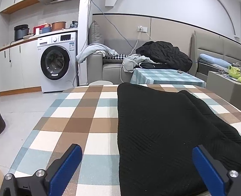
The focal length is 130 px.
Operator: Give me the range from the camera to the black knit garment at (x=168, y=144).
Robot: Around 22.6 centimeters.
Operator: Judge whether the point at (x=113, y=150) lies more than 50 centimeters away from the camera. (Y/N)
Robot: N
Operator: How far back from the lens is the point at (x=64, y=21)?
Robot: 210.9 centimeters, roughly.
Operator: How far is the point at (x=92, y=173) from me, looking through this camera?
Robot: Somewhere near 19.6 centimeters.
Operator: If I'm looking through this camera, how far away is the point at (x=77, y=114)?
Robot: I'd say 38.7 centimeters.
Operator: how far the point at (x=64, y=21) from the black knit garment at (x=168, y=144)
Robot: It's about 276.6 centimeters.
